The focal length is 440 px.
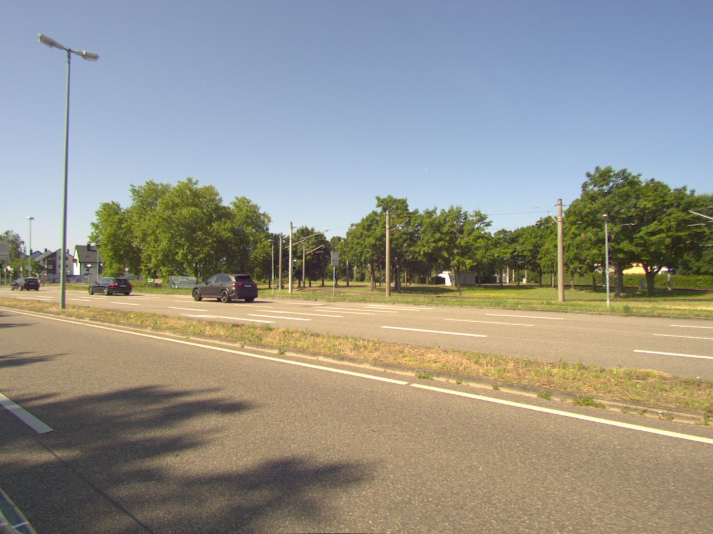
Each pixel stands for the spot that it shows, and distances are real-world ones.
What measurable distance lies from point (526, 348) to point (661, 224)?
4321cm

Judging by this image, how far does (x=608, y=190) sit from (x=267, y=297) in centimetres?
3284

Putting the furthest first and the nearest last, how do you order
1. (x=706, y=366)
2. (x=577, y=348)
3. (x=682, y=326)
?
1. (x=682, y=326)
2. (x=577, y=348)
3. (x=706, y=366)

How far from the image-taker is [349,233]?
56.5 m

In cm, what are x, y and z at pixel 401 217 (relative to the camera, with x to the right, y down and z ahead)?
(467, -510, 4727)

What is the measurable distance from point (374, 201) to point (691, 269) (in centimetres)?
6307

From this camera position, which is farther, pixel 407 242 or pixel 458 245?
pixel 407 242

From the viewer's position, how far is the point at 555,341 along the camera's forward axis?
10231mm

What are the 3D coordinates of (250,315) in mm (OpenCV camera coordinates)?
(-4042, 1808, 16743)

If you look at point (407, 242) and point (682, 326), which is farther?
point (407, 242)

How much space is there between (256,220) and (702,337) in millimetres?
68388

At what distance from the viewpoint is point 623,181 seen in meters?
42.2

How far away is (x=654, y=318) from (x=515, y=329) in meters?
8.25

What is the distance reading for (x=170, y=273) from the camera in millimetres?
55905

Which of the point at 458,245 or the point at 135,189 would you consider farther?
the point at 135,189

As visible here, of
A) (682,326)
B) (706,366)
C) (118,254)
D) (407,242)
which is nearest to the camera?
(706,366)

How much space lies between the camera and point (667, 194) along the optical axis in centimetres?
4488

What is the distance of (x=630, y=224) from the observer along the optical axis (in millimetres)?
47115

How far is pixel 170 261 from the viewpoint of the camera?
2210 inches

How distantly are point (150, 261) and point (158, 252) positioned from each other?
10.9m

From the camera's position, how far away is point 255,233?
247 ft

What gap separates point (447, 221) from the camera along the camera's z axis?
1714 inches

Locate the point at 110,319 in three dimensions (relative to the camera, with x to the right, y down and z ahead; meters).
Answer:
(-7.44, 1.55, 13.11)
